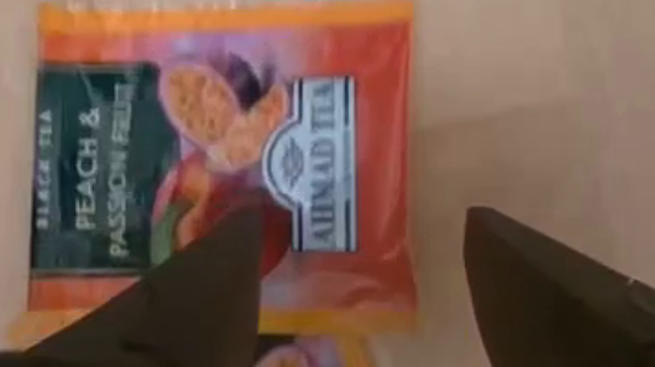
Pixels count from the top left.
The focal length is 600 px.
| fingertip-to-orange packet at (220,165) lateral offset (cm) | left 2.9 |
| gripper approach offset of the orange packet at (220,165) (cm) | 1.4 |
